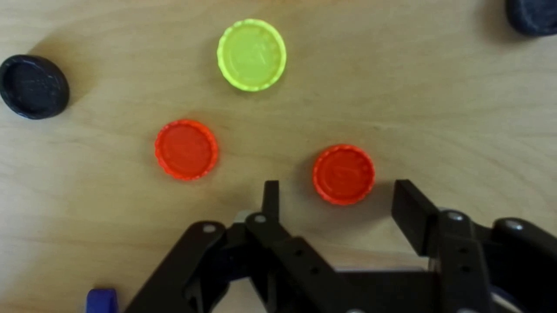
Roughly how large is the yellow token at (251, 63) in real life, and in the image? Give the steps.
True span ≈ 3.3 cm
Edge pixels: (251, 18), (251, 91)
Span in the image = 91 - 18 = 73 px
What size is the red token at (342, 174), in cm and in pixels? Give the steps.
True span ≈ 3.2 cm
Edge pixels: (312, 172), (375, 177)
Span in the image = √((375 - 312)² + (177 - 172)²) = 63 px
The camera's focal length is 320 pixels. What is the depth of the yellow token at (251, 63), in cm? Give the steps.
Depth = focal length × true span / span in the image = 320 × 3.3 / 73 = 14.5 cm
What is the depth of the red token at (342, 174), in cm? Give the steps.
Depth = focal length × true span / span in the image = 320 × 3.2 / 63 = 16.3 cm
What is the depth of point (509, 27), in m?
0.15
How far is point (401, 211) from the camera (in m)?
0.15
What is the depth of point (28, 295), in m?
0.20
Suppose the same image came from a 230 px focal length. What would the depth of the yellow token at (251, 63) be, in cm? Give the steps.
Depth = focal length × true span / span in the image = 230 × 3.3 / 73 = 10.4 cm
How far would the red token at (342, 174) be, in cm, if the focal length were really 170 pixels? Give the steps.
Depth = focal length × true span / span in the image = 170 × 3.2 / 63 = 8.6 cm
